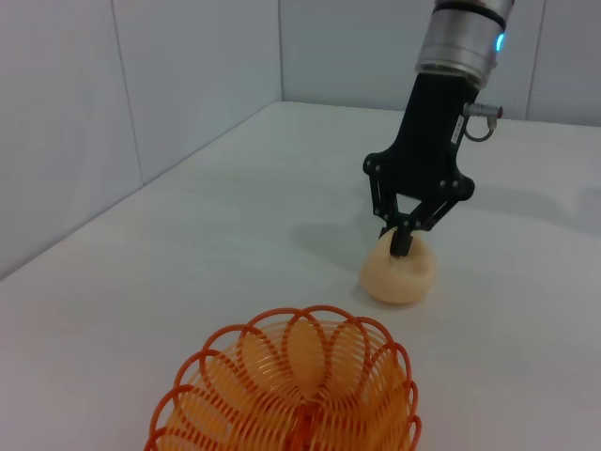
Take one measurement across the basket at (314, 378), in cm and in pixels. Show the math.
Real span ≈ 15.4 cm
Opposite edges: (176, 378), (410, 378)
Span in the image = 410 − 176 = 234 px
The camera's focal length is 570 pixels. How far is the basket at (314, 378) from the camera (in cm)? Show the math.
Distance = focal length × real span / span in the image = 570 × 15.4 / 234 = 37.5 cm
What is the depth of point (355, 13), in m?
0.845
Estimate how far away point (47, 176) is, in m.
0.522
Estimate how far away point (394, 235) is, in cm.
43.6
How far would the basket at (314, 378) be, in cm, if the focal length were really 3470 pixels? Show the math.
Distance = focal length × real span / span in the image = 3470 × 15.4 / 234 = 228.4 cm
